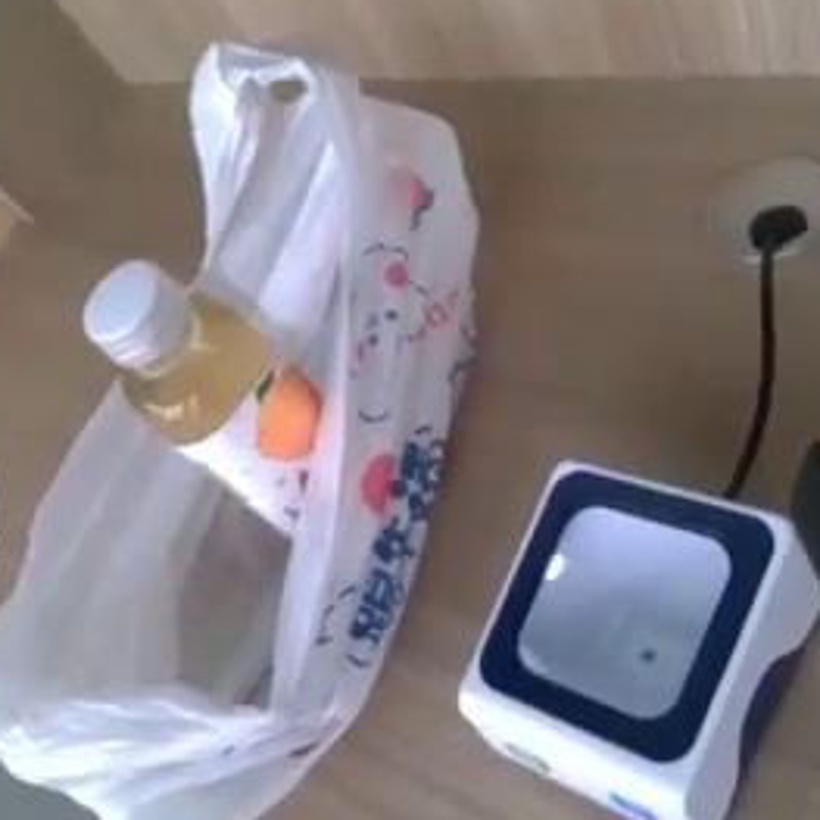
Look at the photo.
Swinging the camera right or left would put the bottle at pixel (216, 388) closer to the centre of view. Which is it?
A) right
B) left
B)

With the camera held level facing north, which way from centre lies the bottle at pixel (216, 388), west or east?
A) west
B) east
A)

